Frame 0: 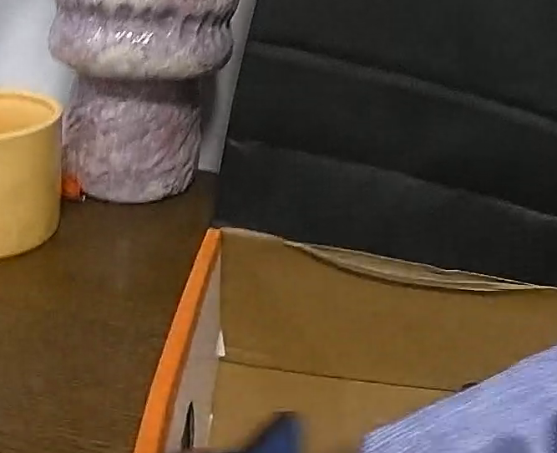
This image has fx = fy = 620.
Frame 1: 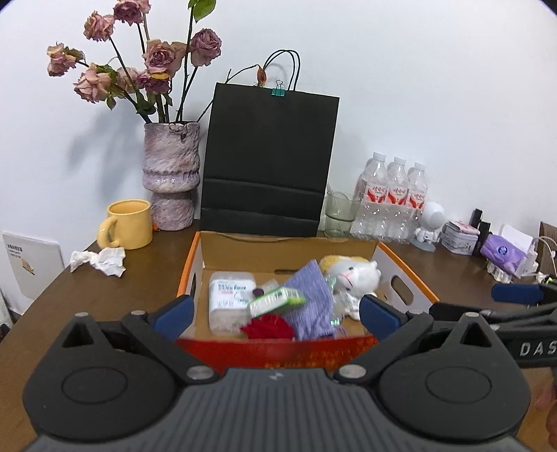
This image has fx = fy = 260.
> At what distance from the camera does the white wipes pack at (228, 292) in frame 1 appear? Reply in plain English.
I'd say 32.2 cm.
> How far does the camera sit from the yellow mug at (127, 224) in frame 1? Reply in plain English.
It's roughly 43.9 cm from the lens.
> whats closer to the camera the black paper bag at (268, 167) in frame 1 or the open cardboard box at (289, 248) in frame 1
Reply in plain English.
Pretty sure it's the open cardboard box.
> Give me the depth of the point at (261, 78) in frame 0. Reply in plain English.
That's 38.8 cm.
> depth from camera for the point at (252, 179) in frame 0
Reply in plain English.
It's about 41.3 cm away.
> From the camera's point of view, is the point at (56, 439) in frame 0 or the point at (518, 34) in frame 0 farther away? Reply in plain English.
the point at (518, 34) in frame 0
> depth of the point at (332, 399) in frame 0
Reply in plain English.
Estimated at 29.3 cm.
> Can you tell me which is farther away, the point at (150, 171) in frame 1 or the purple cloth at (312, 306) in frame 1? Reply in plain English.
The more distant is the point at (150, 171) in frame 1.
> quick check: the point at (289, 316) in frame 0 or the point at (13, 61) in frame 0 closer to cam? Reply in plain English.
The point at (289, 316) in frame 0 is closer.
